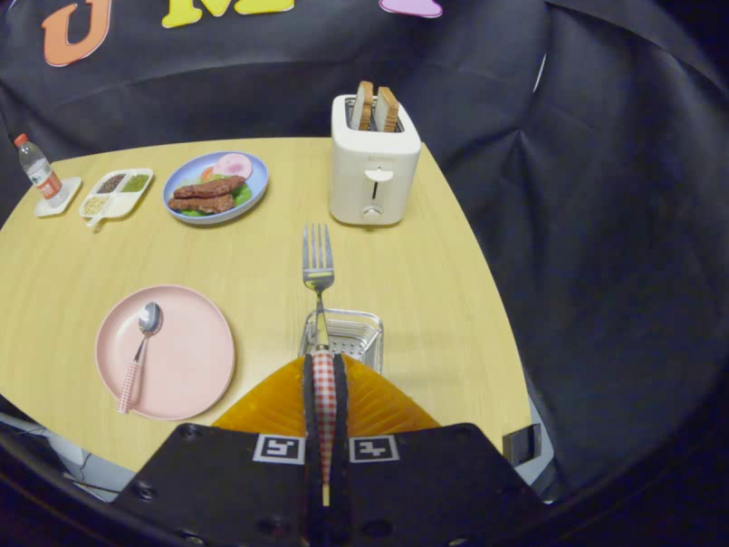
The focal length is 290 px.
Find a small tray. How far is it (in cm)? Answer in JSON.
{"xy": [348, 332], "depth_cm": 31.9}
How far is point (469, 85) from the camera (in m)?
0.647
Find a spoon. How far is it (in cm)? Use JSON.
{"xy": [150, 314], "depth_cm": 31.6}
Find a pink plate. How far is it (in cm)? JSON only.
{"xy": [187, 357], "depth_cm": 29.1}
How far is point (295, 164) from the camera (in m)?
0.584
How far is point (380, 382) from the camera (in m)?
0.108
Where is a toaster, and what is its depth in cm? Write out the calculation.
Position in the image: (376, 156)
Edge pixels: (332, 159), (416, 161)
Apparent span = sqrt((416 - 332)**2 + (161 - 159)**2) = 84 px
Physical span ~ 11.5 cm
Distance = focal length * physical span / apparent span = 290 * 11.5 / 84 = 39.7 cm
